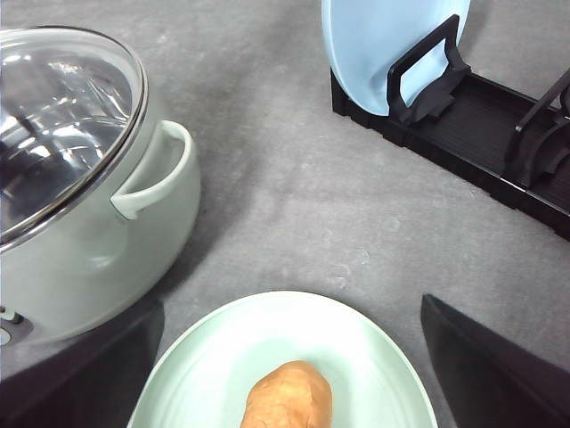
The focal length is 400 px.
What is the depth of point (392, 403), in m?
0.272
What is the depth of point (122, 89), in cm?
33.2
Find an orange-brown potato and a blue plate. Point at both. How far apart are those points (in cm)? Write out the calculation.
Orange-brown potato: at (291, 397), depth ≈ 23.6 cm
Blue plate: at (369, 33), depth ≈ 37.3 cm
Difference across the image ≈ 28.2 cm
Depth difference = 37.3 − 23.6 = 13.7 cm
Straight-line distance = √(difference across the image² + depth difference²) = √(28.2² + 13.7²) = 31.4 cm
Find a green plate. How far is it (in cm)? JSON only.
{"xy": [199, 385], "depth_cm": 29.3}
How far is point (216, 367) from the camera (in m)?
0.299
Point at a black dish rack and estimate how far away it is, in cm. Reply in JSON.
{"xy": [500, 138], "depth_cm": 38.7}
